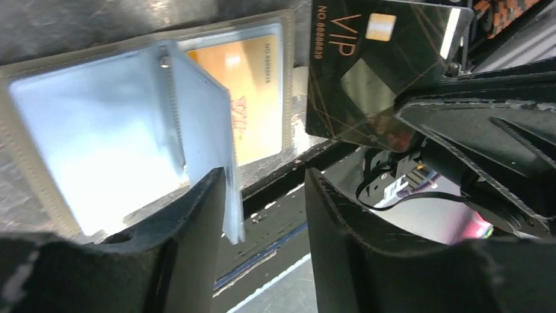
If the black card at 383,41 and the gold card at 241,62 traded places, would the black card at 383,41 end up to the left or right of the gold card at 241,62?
left

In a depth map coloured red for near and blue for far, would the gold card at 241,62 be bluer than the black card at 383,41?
yes

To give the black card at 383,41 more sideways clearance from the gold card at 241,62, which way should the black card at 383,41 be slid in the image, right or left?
right

